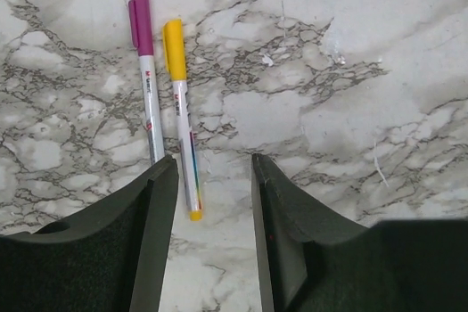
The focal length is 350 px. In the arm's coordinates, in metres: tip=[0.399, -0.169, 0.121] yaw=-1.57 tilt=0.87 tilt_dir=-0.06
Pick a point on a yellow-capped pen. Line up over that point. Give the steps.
Yellow-capped pen: at (182, 114)
Going straight down, the gripper lands at: (207, 143)
Gap right in the picture ≈ -0.018 m
Gap up in the picture ≈ 0.021 m
Picture right, in the arm's axes = (cos(yaw), sin(yaw)) = (cos(-1.57), sin(-1.57)) = (0.001, -1.000)
Picture up, in the arm's axes = (-sin(yaw), cos(yaw)) = (1.000, 0.001)
Move = gap right · picture right + gap up · picture up = -0.018 · (0.001, -1.000) + 0.021 · (1.000, 0.001) = (0.021, 0.018) m
Goal = tip + move = (0.399, -0.169) + (0.021, 0.018) = (0.420, -0.151) m
Distance to move = √(0.021² + 0.018²) = 0.028 m
Lined up to begin with (within 0.02 m)? 0.028 ≥ 0.02, so no
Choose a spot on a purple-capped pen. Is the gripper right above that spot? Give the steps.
Purple-capped pen: at (145, 79)
Going straight down, the gripper lands at: (207, 143)
Gap right in the picture ≈ -0.043 m
Gap up in the picture ≈ 0.045 m
Picture right, in the arm's axes = (cos(yaw), sin(yaw)) = (cos(-1.57), sin(-1.57)) = (0.001, -1.000)
Picture up, in the arm's axes = (-sin(yaw), cos(yaw)) = (1.000, 0.001)
Move = gap right · picture right + gap up · picture up = -0.043 · (0.001, -1.000) + 0.045 · (1.000, 0.001) = (0.045, 0.043) m
Goal = tip + move = (0.399, -0.169) + (0.045, 0.043) = (0.444, -0.126) m
Distance to move = √(0.045² + 0.043²) = 0.062 m
Lined up (within 0.02 m)? 0.062 ≥ 0.02, so no
